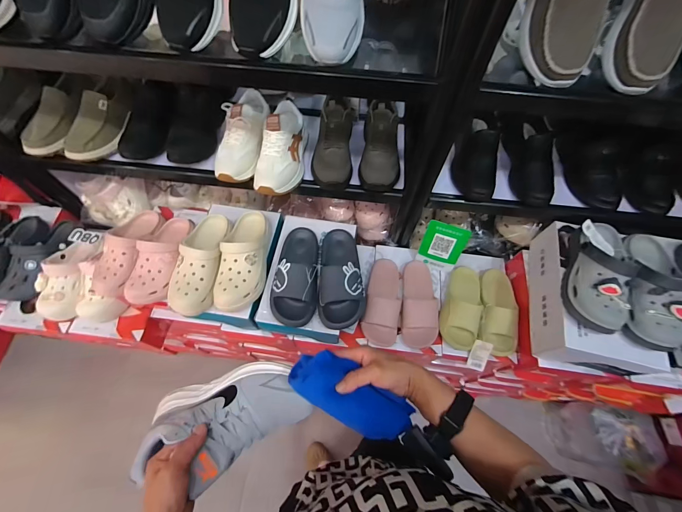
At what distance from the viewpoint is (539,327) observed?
70.5 cm

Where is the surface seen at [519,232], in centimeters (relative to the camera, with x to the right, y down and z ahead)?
(50.9, -6.8, 85.5)

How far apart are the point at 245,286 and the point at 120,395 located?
3.579 ft

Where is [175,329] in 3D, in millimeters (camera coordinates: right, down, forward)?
(-554, 244, 1002)

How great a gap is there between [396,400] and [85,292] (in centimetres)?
82.2

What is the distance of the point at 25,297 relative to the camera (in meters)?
0.803

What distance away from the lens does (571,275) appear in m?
0.663

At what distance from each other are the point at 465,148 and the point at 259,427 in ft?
2.439

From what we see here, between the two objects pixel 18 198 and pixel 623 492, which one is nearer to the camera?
pixel 18 198

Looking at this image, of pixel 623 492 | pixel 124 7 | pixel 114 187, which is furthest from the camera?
pixel 623 492

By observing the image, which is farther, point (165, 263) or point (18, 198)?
point (18, 198)

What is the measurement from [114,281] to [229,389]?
0.480m

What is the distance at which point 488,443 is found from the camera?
38.0cm

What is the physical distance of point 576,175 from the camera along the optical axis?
2.597 feet

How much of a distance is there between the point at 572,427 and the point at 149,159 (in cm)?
161.4

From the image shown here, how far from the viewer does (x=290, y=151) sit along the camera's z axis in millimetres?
711

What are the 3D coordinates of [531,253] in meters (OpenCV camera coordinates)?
(0.524, -0.008, 0.825)

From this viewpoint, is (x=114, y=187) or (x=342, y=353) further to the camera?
(x=114, y=187)

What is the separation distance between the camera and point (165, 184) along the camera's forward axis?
3.147 ft

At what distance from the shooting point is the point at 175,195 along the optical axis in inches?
37.64

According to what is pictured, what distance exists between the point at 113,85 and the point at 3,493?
152.6 centimetres

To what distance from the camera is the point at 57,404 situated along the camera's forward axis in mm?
1222

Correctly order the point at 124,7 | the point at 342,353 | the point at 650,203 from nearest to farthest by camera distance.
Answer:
1. the point at 342,353
2. the point at 124,7
3. the point at 650,203
